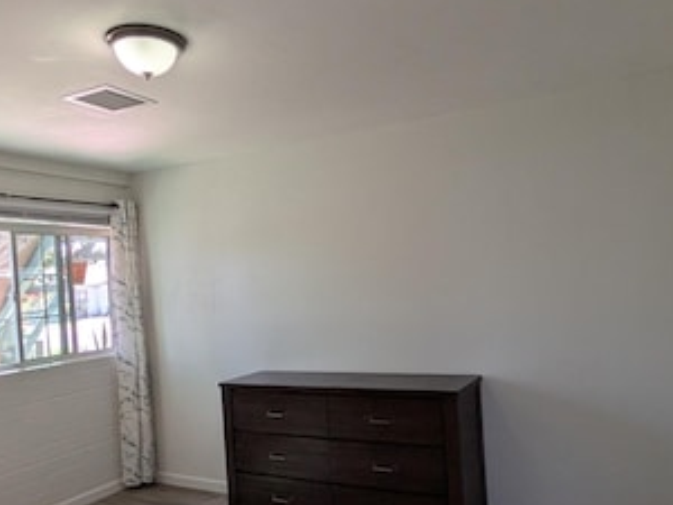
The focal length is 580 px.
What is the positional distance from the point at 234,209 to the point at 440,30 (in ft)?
7.17

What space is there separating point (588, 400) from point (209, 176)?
2790mm

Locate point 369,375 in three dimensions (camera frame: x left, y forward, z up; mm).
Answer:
(-201, 3341, -725)

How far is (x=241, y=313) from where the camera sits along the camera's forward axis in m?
3.96

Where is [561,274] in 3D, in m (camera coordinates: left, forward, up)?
(-1.15, 2.87, -0.12)

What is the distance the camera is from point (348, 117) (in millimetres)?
3210

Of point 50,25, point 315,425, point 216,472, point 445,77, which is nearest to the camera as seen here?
point 50,25

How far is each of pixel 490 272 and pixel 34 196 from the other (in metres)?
2.87

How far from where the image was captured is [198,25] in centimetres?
206

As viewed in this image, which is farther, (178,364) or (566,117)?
(178,364)

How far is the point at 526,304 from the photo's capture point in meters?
2.96

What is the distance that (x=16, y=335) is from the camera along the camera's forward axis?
377 cm

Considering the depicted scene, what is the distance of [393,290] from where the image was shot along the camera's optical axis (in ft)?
11.0

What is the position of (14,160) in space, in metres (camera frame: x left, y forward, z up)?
(1.95, 3.75, 0.55)

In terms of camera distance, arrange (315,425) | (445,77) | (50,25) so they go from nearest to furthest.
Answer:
1. (50,25)
2. (445,77)
3. (315,425)

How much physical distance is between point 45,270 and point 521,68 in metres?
3.22

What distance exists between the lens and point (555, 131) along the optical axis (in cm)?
291

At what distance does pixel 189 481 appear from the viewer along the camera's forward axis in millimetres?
4149

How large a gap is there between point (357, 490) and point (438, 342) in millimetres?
905

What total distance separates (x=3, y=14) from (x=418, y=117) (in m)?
1.97

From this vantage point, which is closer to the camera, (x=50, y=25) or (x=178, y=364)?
(x=50, y=25)

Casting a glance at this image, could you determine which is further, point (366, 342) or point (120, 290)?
point (120, 290)

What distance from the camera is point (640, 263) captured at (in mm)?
2676
